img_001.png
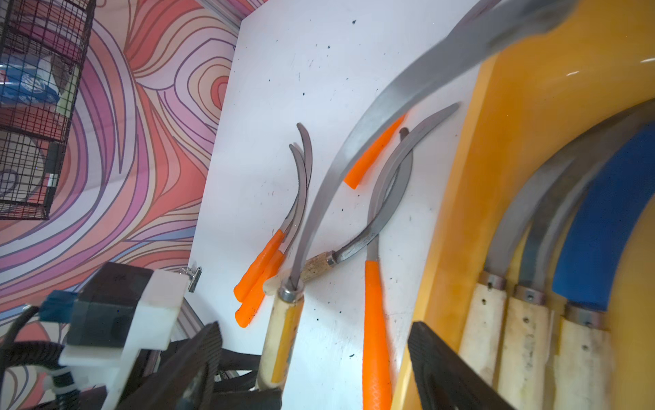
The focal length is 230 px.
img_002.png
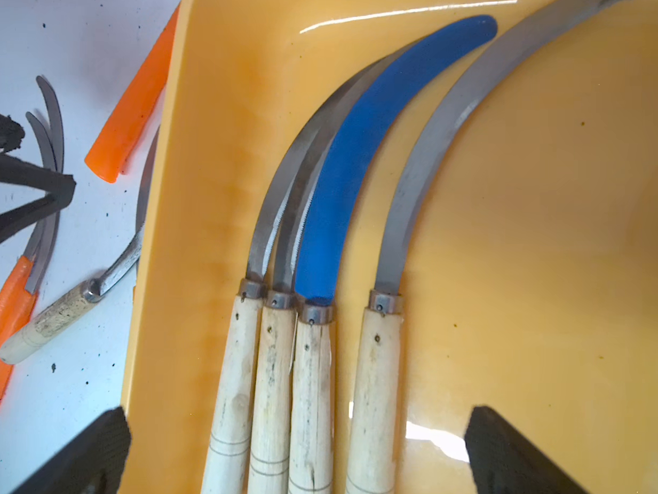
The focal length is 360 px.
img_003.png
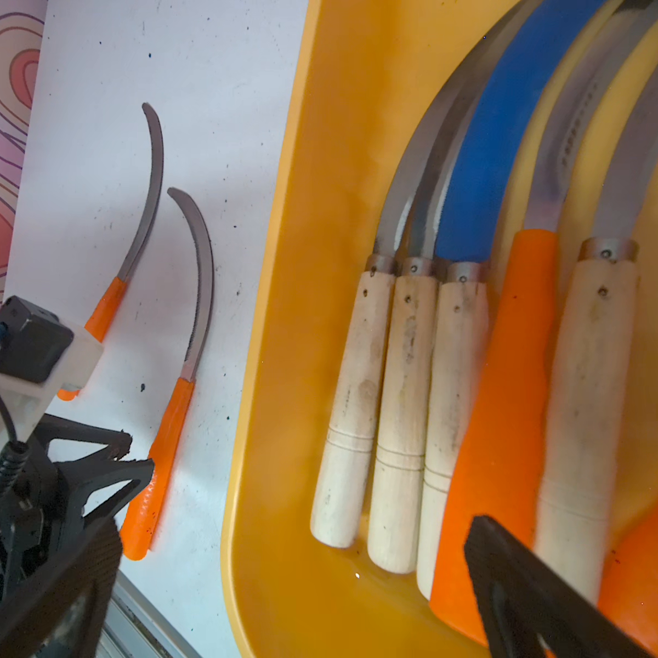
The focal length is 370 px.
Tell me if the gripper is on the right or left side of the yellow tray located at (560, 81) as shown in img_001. left
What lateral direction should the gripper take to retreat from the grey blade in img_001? left
